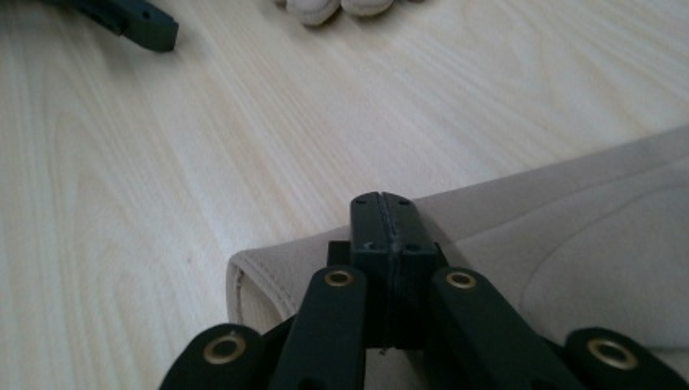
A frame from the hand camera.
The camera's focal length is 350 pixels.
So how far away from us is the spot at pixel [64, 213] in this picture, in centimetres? 14.4 centimetres
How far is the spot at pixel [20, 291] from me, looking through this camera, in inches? 5.2 inches
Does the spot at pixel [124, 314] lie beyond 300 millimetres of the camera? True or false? False
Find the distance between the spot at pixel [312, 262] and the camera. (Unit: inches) 3.7 inches
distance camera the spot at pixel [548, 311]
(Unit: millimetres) 84 millimetres
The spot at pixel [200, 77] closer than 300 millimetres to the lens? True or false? True
